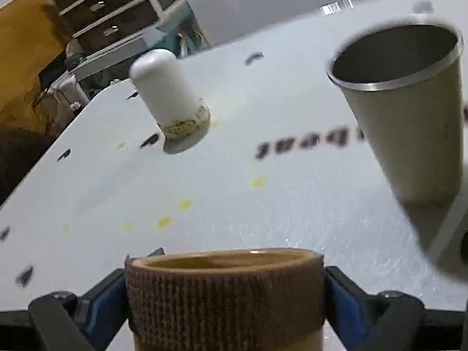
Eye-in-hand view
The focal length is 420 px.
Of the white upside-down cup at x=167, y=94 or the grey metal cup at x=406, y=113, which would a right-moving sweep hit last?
The grey metal cup
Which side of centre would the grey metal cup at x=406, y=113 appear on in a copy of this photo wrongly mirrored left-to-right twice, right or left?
Right
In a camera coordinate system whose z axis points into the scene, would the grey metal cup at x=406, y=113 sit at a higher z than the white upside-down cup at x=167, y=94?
No
